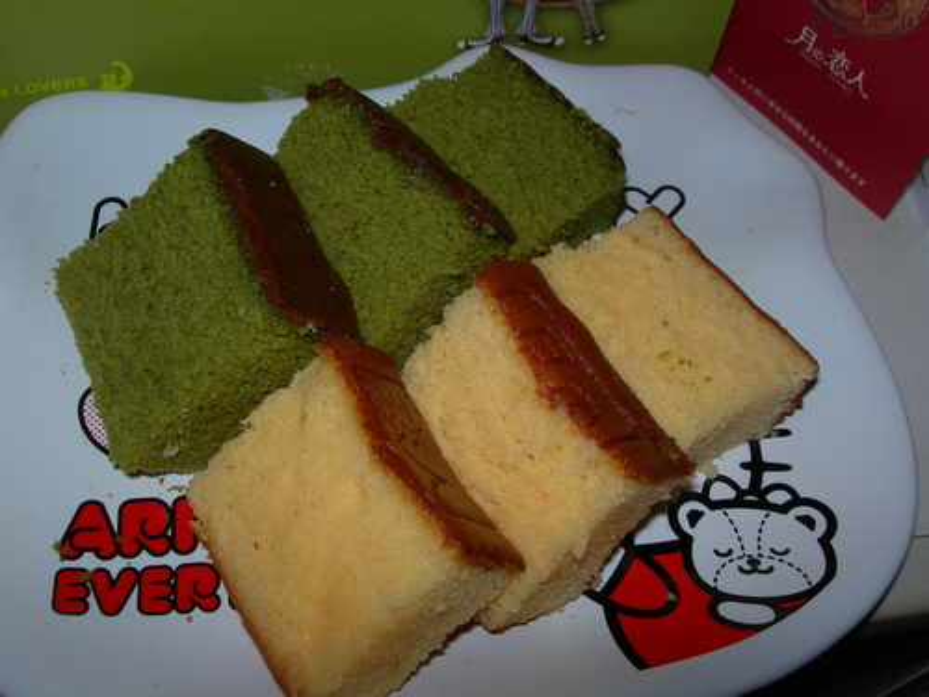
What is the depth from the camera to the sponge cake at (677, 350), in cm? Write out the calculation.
Edges: (593, 241), (770, 431)
Real size parallel to the image plane ≈ 6.6 cm
Apparent size = √((770 - 593)² + (431 - 241)²) = 260 px
Focal length ≈ 1020 px
Distance from the camera = focal length × real size / apparent size = 1020 × 6.6 / 260 = 25.9 cm
